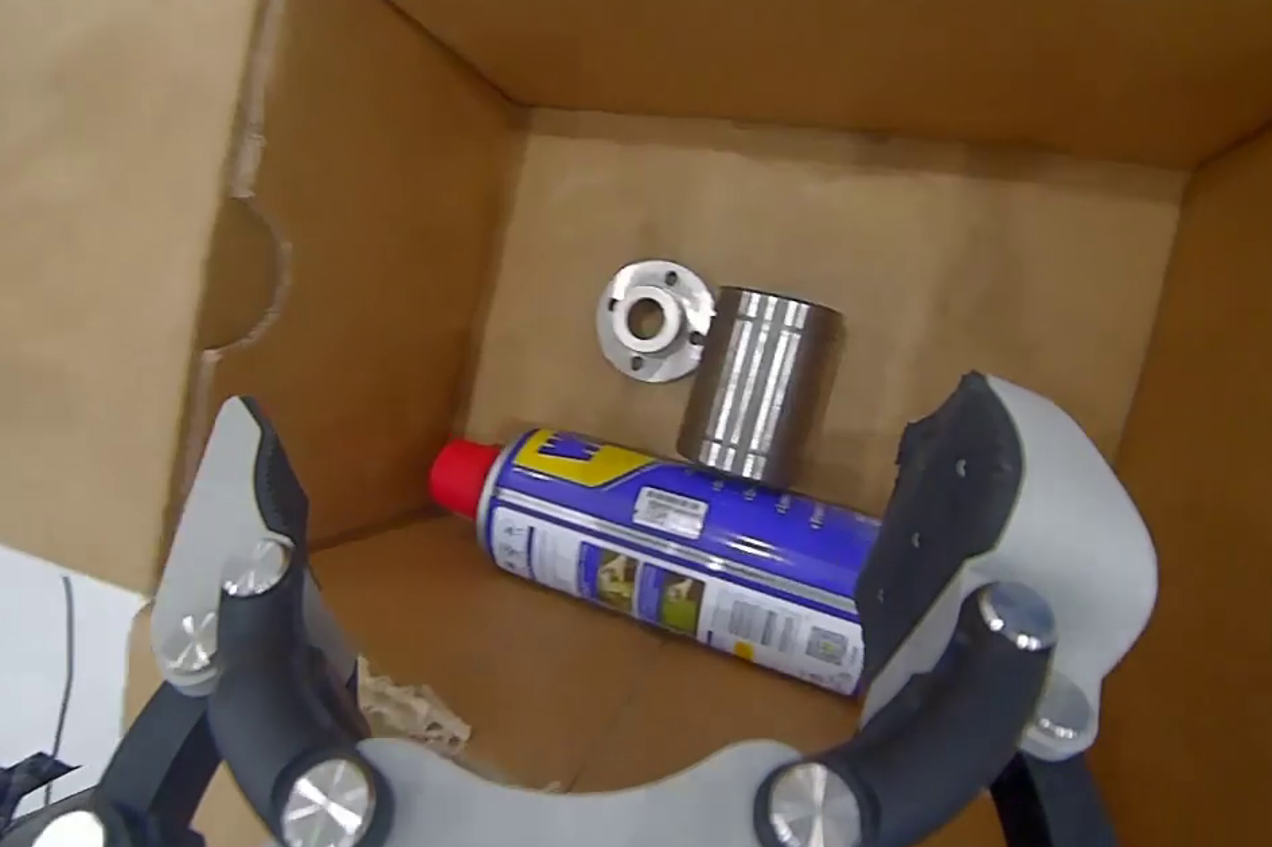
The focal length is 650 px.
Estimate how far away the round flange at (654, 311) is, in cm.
29.8
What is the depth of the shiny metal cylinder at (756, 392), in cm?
24.1
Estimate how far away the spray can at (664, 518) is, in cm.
24.5
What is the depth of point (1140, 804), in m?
0.157
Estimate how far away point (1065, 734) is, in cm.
6.8
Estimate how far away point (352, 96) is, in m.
0.229
